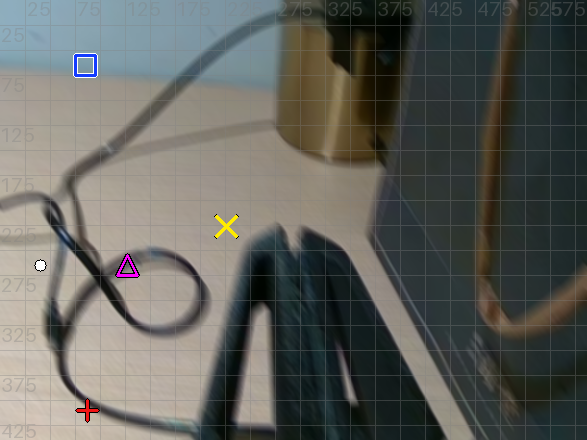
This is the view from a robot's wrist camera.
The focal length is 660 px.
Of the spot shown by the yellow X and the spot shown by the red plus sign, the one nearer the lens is the spot shown by the red plus sign.
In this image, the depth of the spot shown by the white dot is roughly 43 centimetres.
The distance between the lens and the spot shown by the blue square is 66 centimetres.
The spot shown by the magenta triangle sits 44 centimetres from the camera.
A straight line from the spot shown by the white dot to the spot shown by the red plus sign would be 13 centimetres long.
